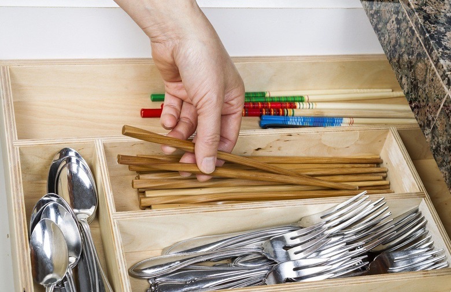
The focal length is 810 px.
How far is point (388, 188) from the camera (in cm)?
69.1
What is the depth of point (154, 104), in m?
0.718
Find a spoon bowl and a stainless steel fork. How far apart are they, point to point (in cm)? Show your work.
Spoon bowl: pixel (77, 188), depth ~ 62.9 cm
Stainless steel fork: pixel (329, 218), depth ~ 63.2 cm
Gap across the image ~ 19.7 cm
Depth gap = 63.2 - 62.9 = 0.3 cm
Distance = sqrt(gap across the image**2 + depth gap**2) = sqrt(19.7**2 + 0.3**2) = 19.7 cm
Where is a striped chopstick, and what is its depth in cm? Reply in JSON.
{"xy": [291, 94], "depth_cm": 74.2}
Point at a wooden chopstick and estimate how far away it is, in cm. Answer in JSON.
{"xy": [231, 170], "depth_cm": 64.0}
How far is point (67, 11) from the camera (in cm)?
70.0
